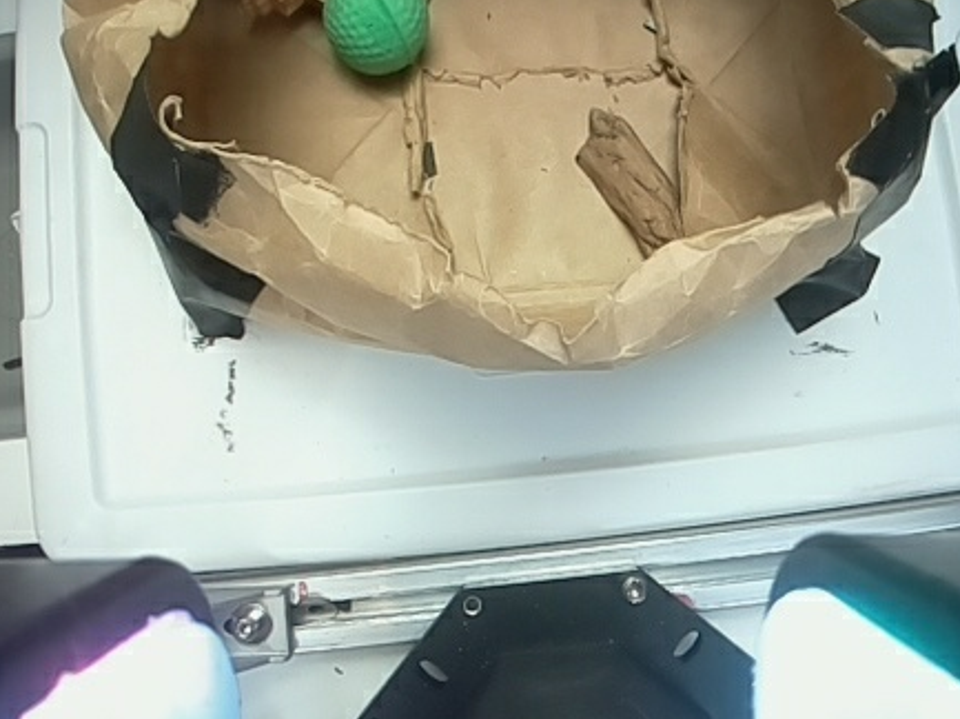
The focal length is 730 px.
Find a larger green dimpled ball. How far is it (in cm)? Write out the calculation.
Position in the image: (375, 12)
Edges: (324, 17), (426, 17)
Size in pixels = 426 - 324 = 102 px
Real size: about 3.8 cm
Distance from the camera = focal length * real size / size in pixels = 730 * 3.8 / 102 = 27.2 cm
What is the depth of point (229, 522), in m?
0.283
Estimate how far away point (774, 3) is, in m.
0.294
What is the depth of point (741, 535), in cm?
28.0
